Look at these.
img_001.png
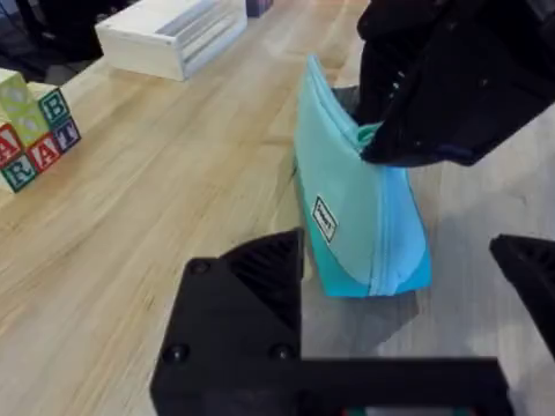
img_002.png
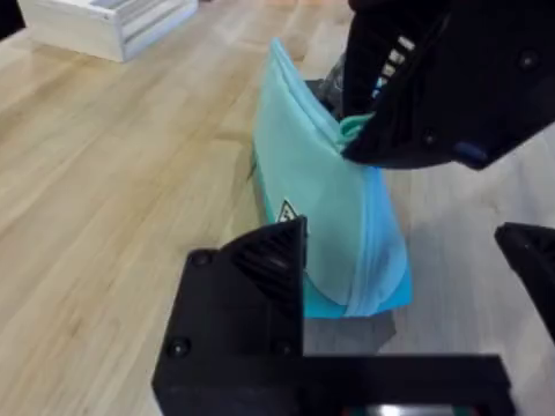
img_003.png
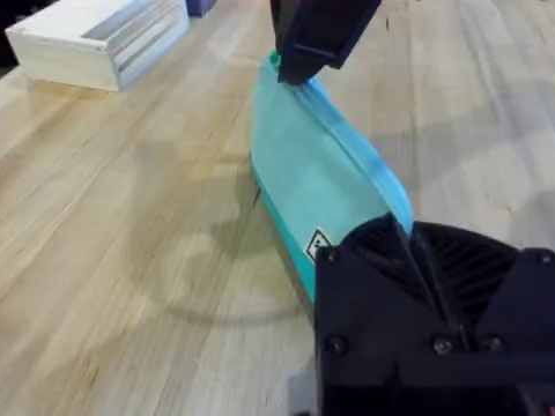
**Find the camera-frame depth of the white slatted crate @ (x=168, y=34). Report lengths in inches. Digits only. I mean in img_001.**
20.8

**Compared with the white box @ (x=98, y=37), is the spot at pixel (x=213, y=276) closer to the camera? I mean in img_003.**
Yes.

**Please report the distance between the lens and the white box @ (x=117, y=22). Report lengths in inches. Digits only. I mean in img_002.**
17.7

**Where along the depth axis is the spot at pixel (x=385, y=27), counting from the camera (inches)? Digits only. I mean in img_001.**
7.7

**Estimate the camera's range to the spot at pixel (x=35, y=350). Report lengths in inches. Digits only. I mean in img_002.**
9.2

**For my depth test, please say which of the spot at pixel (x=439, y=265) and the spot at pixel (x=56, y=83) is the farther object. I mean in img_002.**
spot at pixel (x=56, y=83)

